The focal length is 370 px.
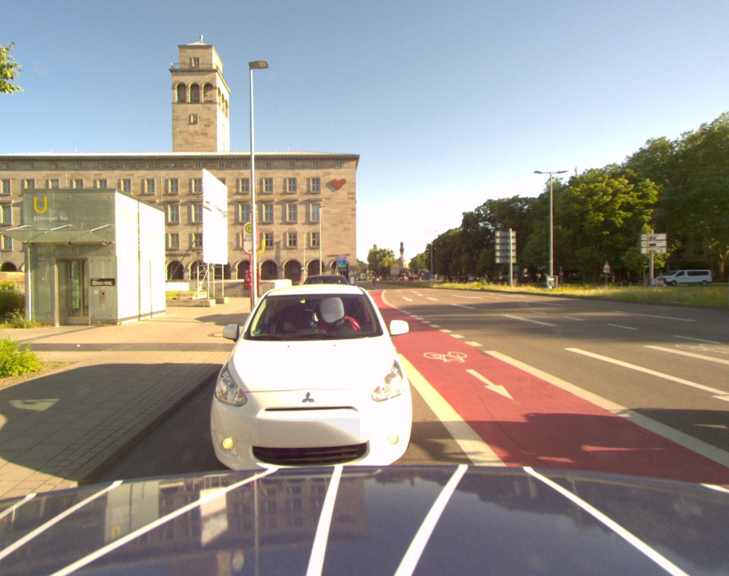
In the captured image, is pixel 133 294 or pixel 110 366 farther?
pixel 133 294

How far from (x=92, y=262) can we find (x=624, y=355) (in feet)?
45.6

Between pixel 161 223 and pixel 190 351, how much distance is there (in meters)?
8.39

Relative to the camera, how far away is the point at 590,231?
55.0 metres

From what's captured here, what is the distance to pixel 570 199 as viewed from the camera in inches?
2254

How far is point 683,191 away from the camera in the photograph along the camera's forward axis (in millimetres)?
59835

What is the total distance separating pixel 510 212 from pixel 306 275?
147ft

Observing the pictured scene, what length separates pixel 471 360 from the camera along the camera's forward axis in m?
7.31

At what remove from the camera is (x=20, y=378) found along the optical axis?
525cm

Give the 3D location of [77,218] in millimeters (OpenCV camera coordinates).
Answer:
(-8819, -2131, 10611)

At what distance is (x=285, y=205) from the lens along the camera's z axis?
5482 cm

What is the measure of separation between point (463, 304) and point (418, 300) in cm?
394

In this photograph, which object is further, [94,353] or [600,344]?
[600,344]

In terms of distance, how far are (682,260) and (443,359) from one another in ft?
312

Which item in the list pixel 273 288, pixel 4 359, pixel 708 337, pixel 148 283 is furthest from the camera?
pixel 273 288

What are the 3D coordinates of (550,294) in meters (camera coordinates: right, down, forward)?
(11.30, 0.37, 23.57)

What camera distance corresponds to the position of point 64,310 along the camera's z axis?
11085mm

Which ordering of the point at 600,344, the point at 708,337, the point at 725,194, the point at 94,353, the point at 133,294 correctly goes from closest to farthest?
the point at 94,353 → the point at 600,344 → the point at 708,337 → the point at 133,294 → the point at 725,194

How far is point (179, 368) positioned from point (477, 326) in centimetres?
870

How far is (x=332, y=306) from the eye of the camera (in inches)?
162

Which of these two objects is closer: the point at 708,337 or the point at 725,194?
the point at 708,337

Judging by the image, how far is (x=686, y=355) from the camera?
7522mm

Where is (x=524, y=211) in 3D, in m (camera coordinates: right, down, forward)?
(32.04, -15.58, 76.93)
